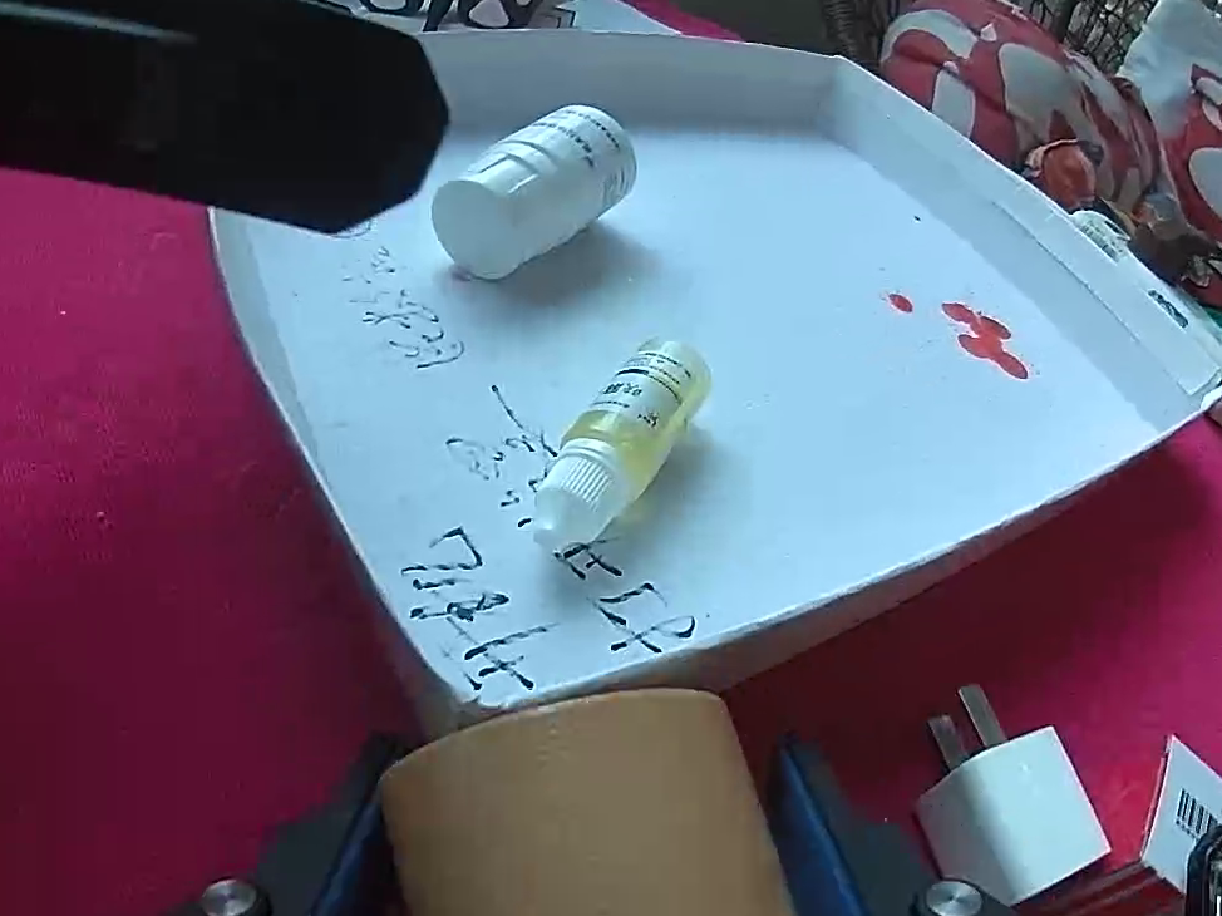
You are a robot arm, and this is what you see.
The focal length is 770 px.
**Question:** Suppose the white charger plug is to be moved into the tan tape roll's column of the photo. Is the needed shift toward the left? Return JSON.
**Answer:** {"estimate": "yes"}

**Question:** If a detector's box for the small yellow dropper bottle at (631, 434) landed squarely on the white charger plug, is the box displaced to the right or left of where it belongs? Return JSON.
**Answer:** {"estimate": "right"}

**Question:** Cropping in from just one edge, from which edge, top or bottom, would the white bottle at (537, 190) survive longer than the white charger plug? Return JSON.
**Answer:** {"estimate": "bottom"}

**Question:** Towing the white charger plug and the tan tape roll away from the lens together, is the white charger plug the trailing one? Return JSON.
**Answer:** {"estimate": "no"}

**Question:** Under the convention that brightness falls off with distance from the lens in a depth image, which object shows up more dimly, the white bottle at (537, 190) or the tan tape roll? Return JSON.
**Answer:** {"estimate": "the white bottle"}

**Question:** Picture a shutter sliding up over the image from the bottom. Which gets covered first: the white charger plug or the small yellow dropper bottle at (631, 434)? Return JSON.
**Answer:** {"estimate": "the white charger plug"}

